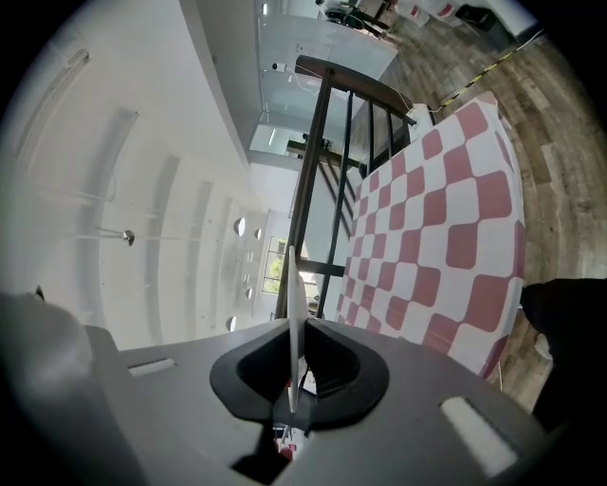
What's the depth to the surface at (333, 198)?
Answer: 2.25 m, roughly.
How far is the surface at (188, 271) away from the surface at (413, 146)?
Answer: Just about 4.79 m.
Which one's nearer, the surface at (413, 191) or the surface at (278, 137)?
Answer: The surface at (413, 191) is in front.
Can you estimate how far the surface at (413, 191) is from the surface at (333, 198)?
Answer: roughly 2.04 m
